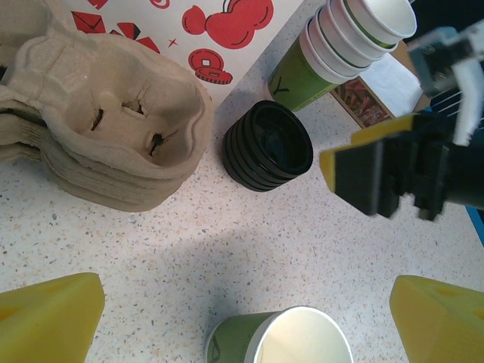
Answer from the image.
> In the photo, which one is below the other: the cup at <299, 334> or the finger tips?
the cup at <299, 334>
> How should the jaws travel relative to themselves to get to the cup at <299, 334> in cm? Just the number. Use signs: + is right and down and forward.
4.5, 15.0, 9.1
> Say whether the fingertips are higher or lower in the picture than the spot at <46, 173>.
lower
